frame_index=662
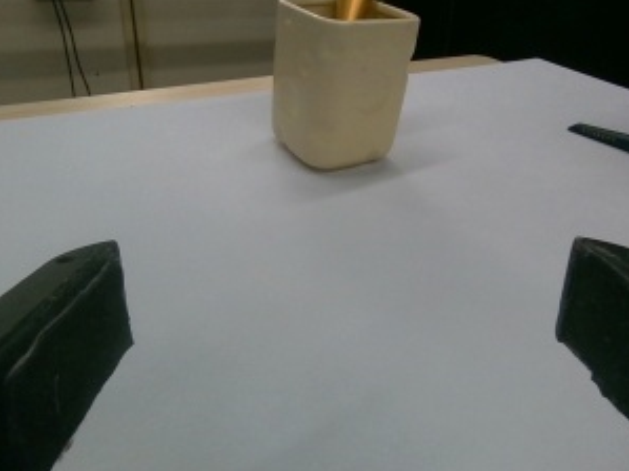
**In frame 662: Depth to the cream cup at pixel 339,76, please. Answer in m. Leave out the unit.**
0.297

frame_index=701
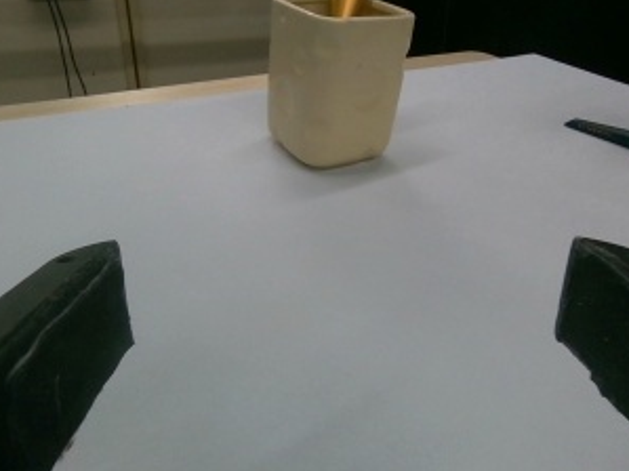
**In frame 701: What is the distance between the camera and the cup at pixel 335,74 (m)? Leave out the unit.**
0.296

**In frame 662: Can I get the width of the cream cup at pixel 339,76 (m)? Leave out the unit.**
0.095

